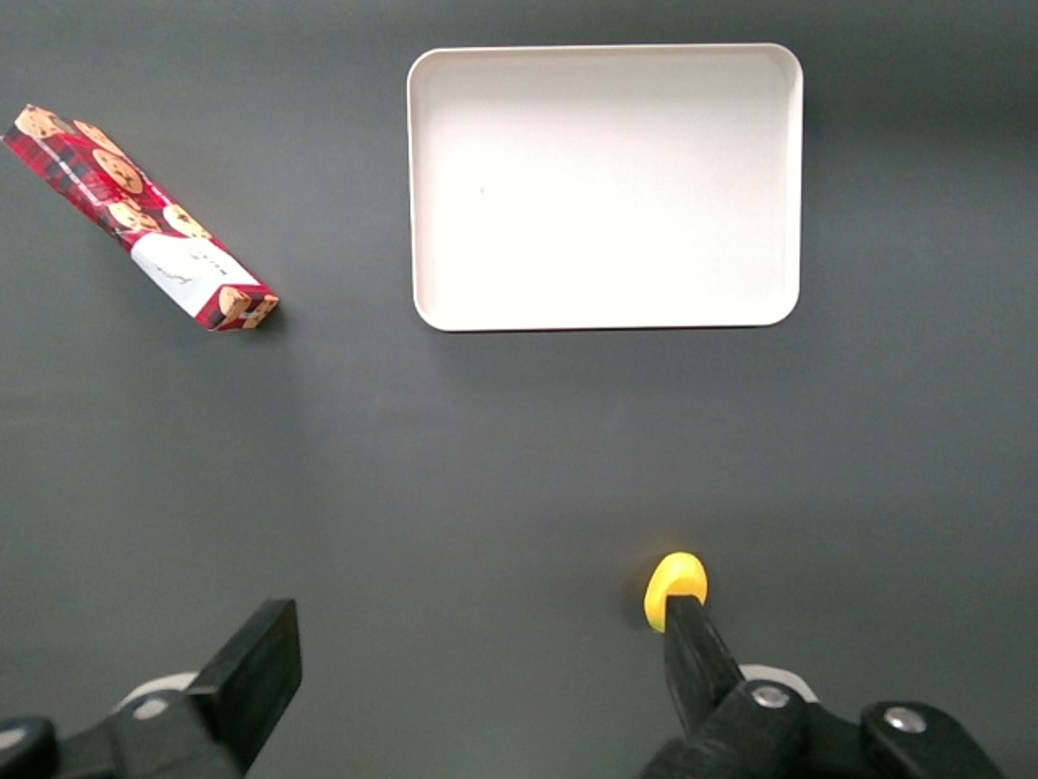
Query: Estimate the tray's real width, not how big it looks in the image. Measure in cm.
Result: About 25.9 cm.
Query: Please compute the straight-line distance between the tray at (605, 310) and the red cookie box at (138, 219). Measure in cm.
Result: About 41.5 cm.
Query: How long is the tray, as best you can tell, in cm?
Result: About 36.6 cm.
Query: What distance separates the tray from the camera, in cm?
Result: About 60.0 cm.
